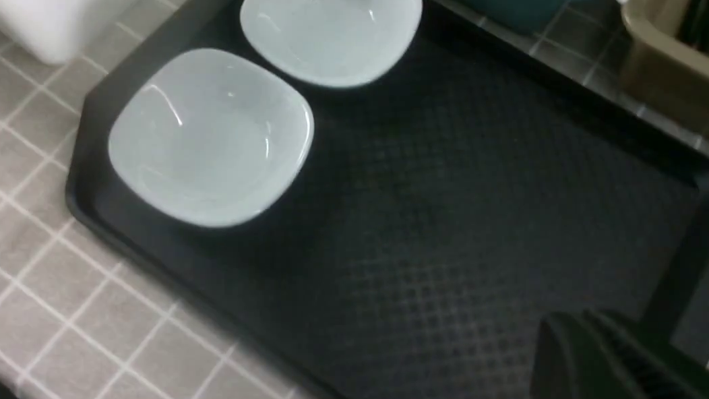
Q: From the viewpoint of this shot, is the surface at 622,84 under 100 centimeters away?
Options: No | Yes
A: Yes
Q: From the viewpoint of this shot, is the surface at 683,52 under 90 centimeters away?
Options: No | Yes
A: Yes
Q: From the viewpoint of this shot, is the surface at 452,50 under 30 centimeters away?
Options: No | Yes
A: No
